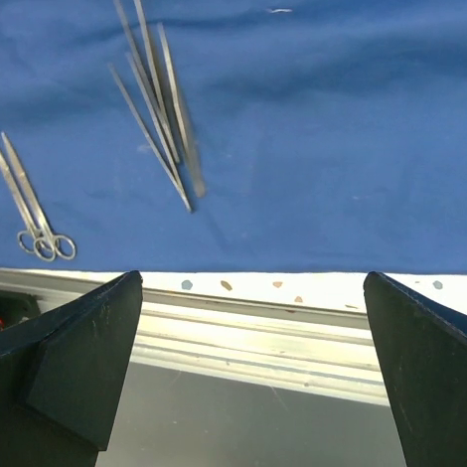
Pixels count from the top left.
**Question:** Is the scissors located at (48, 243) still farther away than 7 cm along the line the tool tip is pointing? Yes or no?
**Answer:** Yes.

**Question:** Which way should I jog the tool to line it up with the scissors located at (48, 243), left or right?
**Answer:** left

